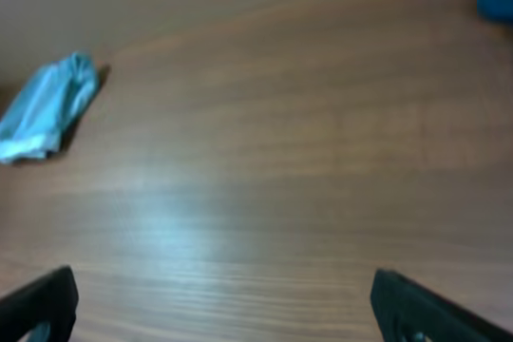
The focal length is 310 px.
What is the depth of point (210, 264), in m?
0.444
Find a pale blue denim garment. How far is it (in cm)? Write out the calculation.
Location: (53, 100)
Endpoints: (12, 160), (82, 54)
Size in pixels = √((82 − 12)² + (160 − 54)²) = 127 px
Actual size ≈ 28.4 cm
Distance from the camera = focal length × actual size ÷ size in pixels = 310 × 28.4 ÷ 127 = 69.3 cm
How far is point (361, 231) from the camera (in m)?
0.387
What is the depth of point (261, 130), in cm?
50.5
